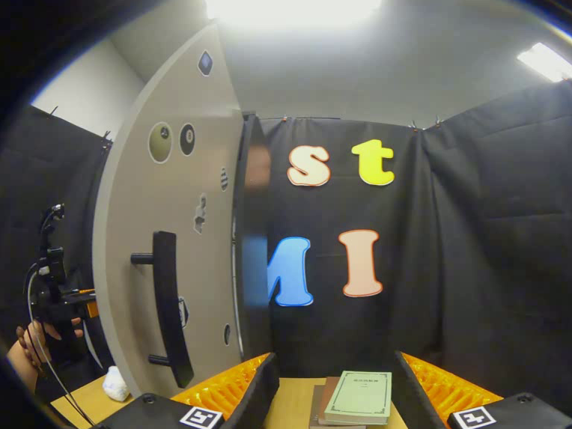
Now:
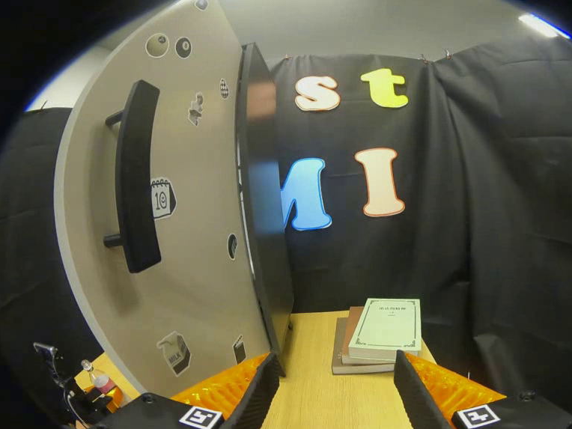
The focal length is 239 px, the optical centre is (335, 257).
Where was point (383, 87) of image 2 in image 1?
[372, 162]
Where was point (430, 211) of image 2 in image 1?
[406, 292]
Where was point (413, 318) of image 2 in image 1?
[384, 389]
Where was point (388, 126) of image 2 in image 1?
[373, 205]
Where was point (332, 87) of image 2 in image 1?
[324, 159]
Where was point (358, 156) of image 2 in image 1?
[342, 237]
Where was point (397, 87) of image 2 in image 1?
[385, 161]
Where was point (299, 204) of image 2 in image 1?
[283, 281]
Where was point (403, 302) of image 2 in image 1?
[376, 375]
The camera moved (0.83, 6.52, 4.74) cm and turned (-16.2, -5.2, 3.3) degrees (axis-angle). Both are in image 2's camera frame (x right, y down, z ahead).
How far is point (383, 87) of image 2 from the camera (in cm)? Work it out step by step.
Match in image 1: (372, 162)
Lens distortion: too large to triangulate
Depth ≈ 71.5 cm
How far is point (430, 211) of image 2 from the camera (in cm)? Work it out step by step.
Match in image 1: (406, 292)
Lens distortion: too large to triangulate
Depth ≈ 79.5 cm
